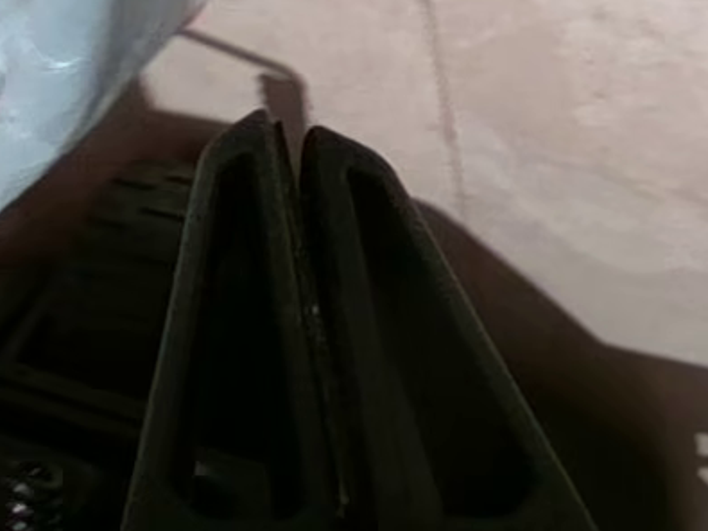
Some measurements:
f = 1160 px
Question: Which is closest to the camera between point (615, 63) and point (615, 492)? Reply in plain English.
Answer: Measured from the camera, the closer of point (615, 63) and point (615, 492) is point (615, 63).

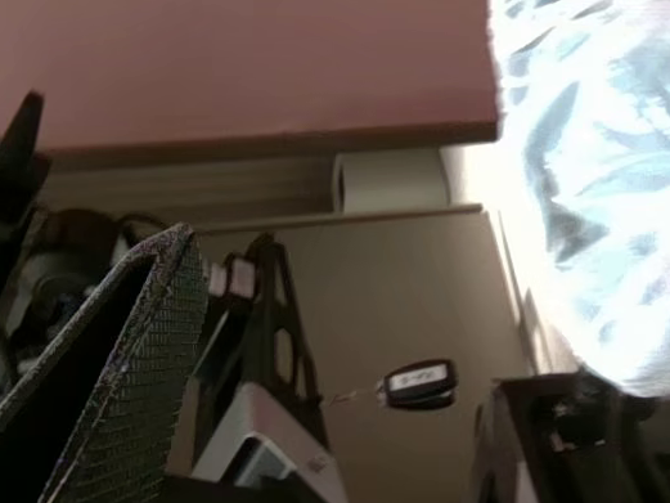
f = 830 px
Question: Which is closest to the camera between point (176, 148) and point (668, 138)? Reply in plain English.
Answer: Measured from the camera, the closer of point (176, 148) and point (668, 138) is point (668, 138).

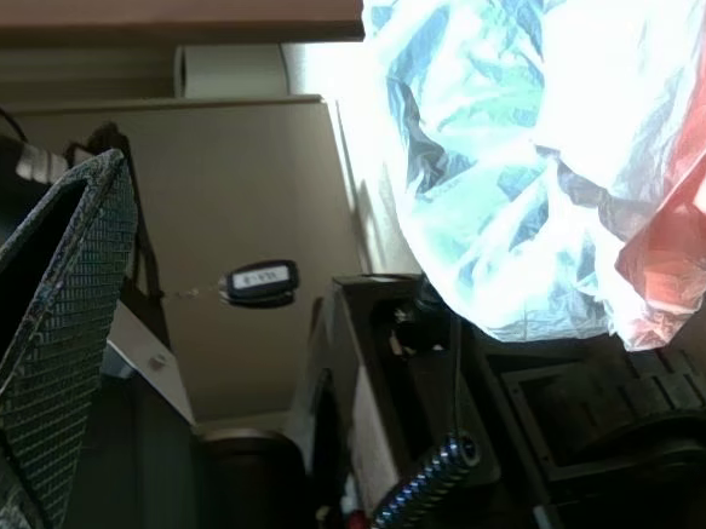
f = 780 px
Question: Which is closest to the camera between point (359, 364) and point (202, 160)? Reply in plain English.
Answer: Measured from the camera, the closer of point (359, 364) and point (202, 160) is point (359, 364).

